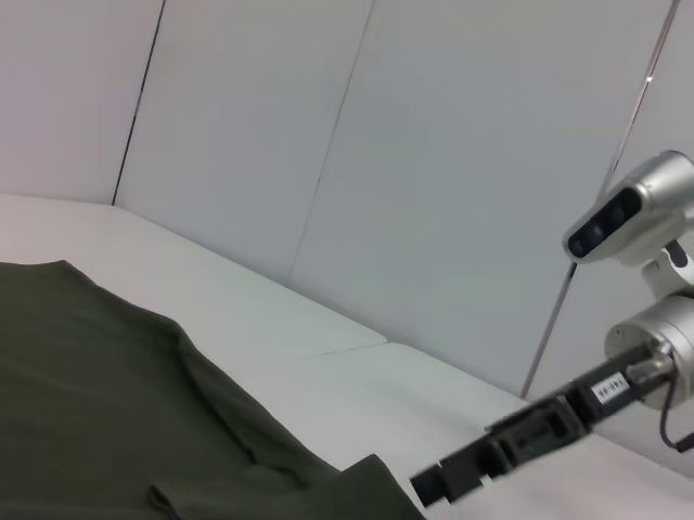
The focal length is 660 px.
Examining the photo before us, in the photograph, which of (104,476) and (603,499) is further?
(603,499)

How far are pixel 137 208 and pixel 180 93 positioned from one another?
0.22 metres

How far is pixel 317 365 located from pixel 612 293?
36.3cm

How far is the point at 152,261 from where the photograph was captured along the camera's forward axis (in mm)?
906

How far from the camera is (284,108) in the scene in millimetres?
1029

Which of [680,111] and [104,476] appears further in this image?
[680,111]

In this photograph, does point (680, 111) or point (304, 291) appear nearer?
point (680, 111)

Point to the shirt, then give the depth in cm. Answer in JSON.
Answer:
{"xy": [88, 379], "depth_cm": 50.1}

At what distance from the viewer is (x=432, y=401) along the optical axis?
0.71m

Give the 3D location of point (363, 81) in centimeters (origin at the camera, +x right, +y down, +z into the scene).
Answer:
(3.5, -26.5, 95.7)

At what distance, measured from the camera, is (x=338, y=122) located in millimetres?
978

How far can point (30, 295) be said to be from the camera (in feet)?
2.07

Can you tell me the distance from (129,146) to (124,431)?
2.744 feet

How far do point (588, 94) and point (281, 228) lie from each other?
0.48 metres

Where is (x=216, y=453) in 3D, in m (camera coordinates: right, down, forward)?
(-0.084, 0.128, 0.450)

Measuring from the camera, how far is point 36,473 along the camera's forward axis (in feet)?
1.21

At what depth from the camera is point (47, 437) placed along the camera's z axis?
16.04 inches

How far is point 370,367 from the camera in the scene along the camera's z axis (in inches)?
29.93
